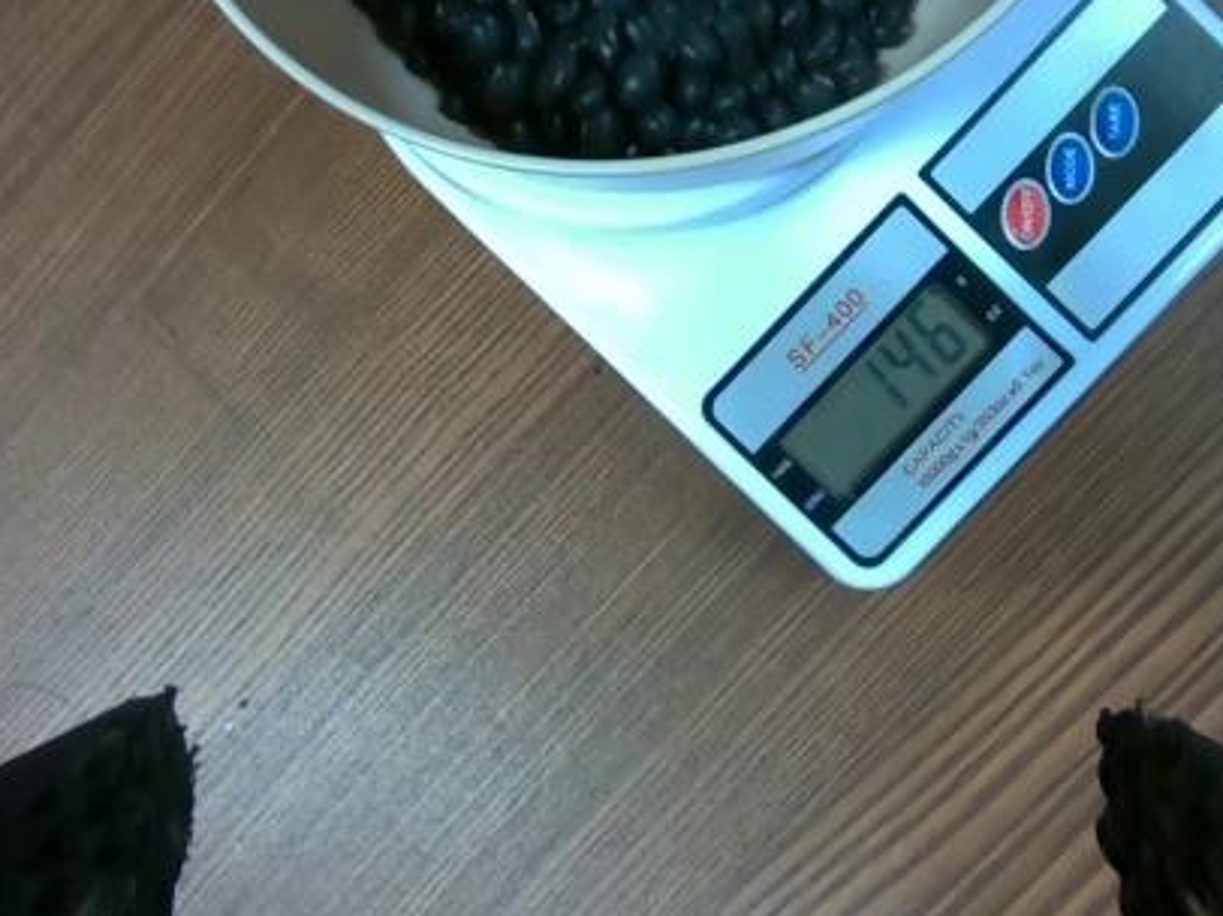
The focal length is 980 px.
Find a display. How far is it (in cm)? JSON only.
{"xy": [929, 348], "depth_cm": 22.3}
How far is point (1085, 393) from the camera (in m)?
0.238
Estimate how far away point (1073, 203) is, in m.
0.221
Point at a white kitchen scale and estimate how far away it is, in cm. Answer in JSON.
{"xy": [869, 329], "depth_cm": 22.2}
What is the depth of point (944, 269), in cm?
22.2
